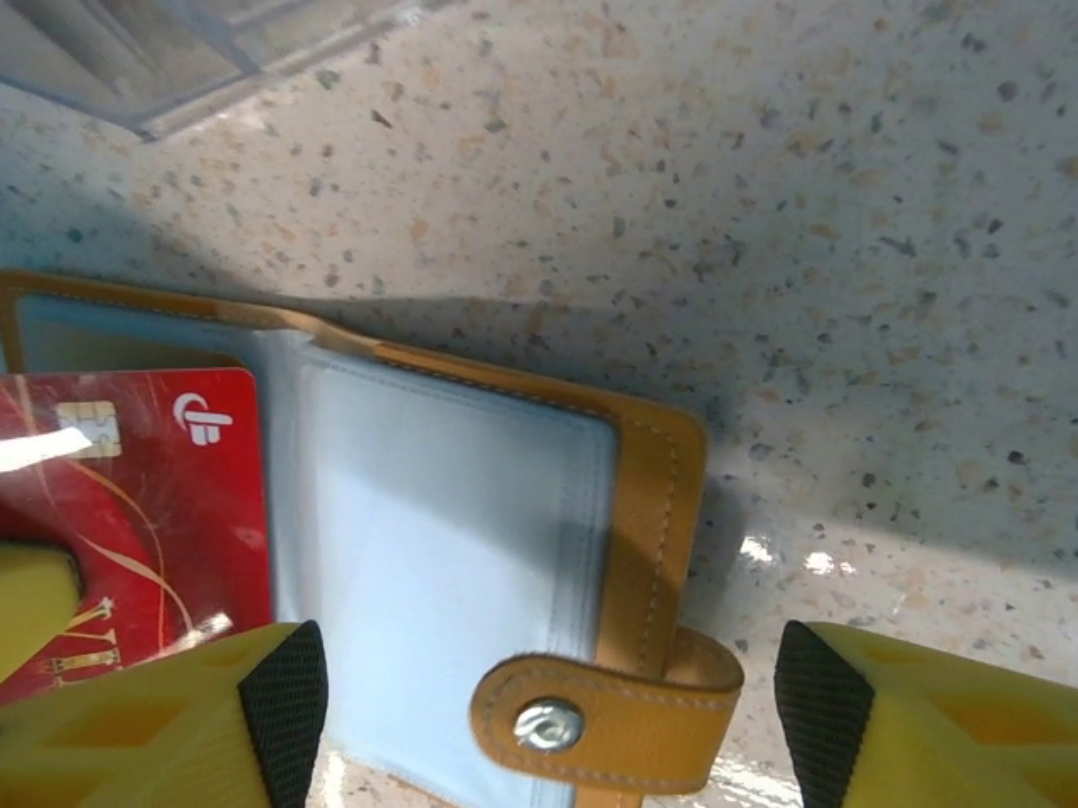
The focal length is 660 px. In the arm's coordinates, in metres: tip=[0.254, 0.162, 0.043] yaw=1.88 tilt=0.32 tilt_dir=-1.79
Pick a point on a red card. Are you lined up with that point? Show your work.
Red card: pixel (135, 505)
Going straight down, the gripper lands at: (583, 580)
Gap right in the picture ≈ -0.085 m
Gap up in the picture ≈ 0.007 m
Picture right, in the arm's axes = (cos(yaw), sin(yaw)) = (cos(1.88), sin(1.88)) = (-0.304, 0.953)
Picture up, in the arm's axes = (-sin(yaw), cos(yaw)) = (-0.953, -0.304)
Move = gap right · picture right + gap up · picture up = -0.085 · (-0.304, 0.953) + 0.007 · (-0.953, -0.304) = (0.019, -0.083) m
New position = tip + move = (0.254, 0.162) + (0.019, -0.083) = (0.273, 0.079) m
Length of the move = √(0.019² + (-0.083)²) = 0.085 m
Lined up (within 0.02 m)? 0.085 ≥ 0.02, so no
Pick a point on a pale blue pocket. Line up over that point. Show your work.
Pale blue pocket: pixel (455, 556)
Going straight down, the gripper lands at: (583, 580)
Gap right in the picture ≈ -0.025 m
Gap up in the picture ≈ -0.002 m
Picture right, in the arm's axes = (cos(yaw), sin(yaw)) = (cos(1.88), sin(1.88)) = (-0.304, 0.953)
Picture up, in the arm's axes = (-sin(yaw), cos(yaw)) = (-0.953, -0.304)
Move = gap right · picture right + gap up · picture up = -0.025 · (-0.304, 0.953) + (-0.002) · (-0.953, -0.304) = (0.010, -0.023) m
New position = tip + move = (0.254, 0.162) + (0.010, -0.023) = (0.264, 0.139) m
Length of the move = √(0.010² + (-0.023)²) = 0.025 m
Lined up already (within 0.02 m)? 0.025 ≥ 0.02, so no
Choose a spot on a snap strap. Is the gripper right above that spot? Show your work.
Snap strap: pixel (581, 728)
Going straight down, the gripper lands at: (583, 580)
Gap right in the picture ≈ 0.003 m
Gap up in the picture ≈ -0.017 m
Picture right, in the arm's axes = (cos(yaw), sin(yaw)) = (cos(1.88), sin(1.88)) = (-0.304, 0.953)
Picture up, in the arm's axes = (-sin(yaw), cos(yaw)) = (-0.953, -0.304)
Move = gap right · picture right + gap up · picture up = 0.003 · (-0.304, 0.953) + (-0.017) · (-0.953, -0.304) = (0.015, 0.008) m
New position = tip + move = (0.254, 0.162) + (0.015, 0.008) = (0.269, 0.170) m
Length of the move = √(0.015² + 0.008²) = 0.017 m
Lined up (within 0.02 m)? 0.017 < 0.02, so yes
